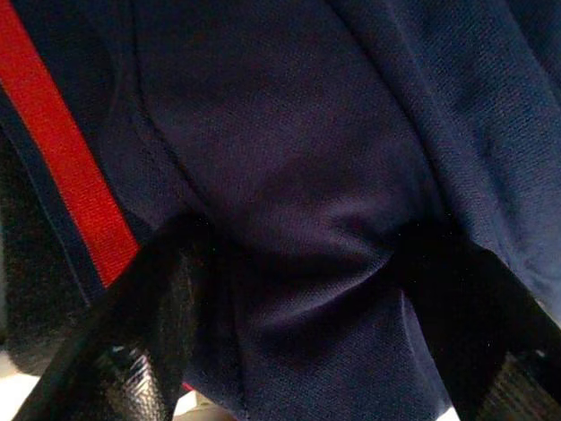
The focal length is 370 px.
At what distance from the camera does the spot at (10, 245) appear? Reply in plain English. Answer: From where the picture was taken, the spot at (10, 245) is about 0.102 meters away.
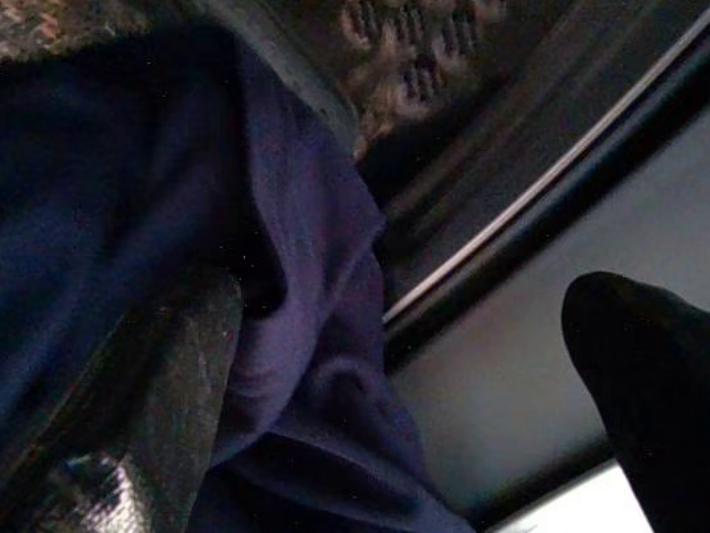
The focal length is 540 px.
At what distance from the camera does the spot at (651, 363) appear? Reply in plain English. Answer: From where the picture was taken, the spot at (651, 363) is about 0.074 meters away.
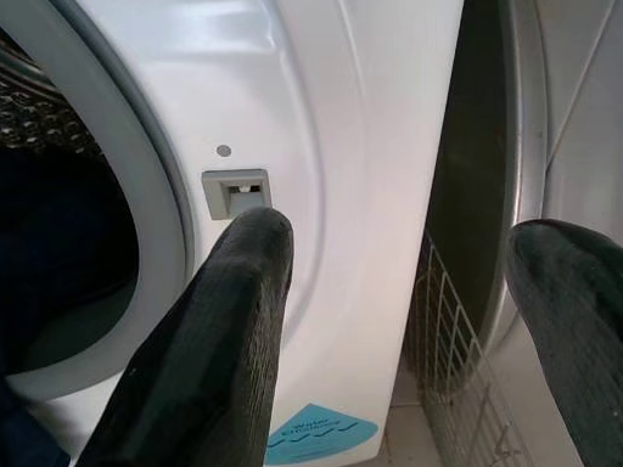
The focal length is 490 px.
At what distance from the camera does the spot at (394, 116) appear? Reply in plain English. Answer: From where the picture was taken, the spot at (394, 116) is about 0.189 meters away.
